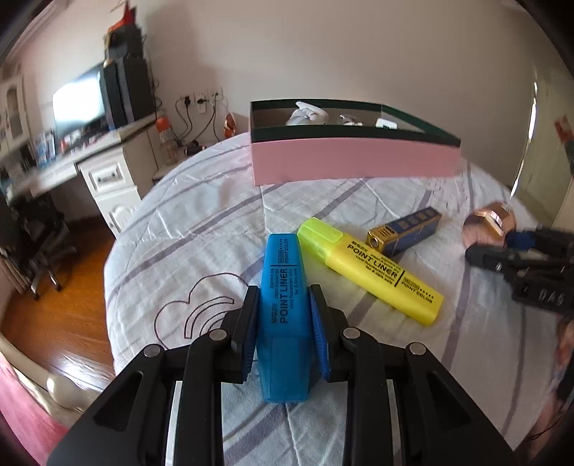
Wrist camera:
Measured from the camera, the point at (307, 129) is 0.189 m away.
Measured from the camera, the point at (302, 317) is 0.095 m away.
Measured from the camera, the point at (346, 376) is 0.063 m away.
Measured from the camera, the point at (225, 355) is 0.068 m away.
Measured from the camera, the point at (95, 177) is 0.709 m away.
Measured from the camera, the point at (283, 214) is 0.175 m away.
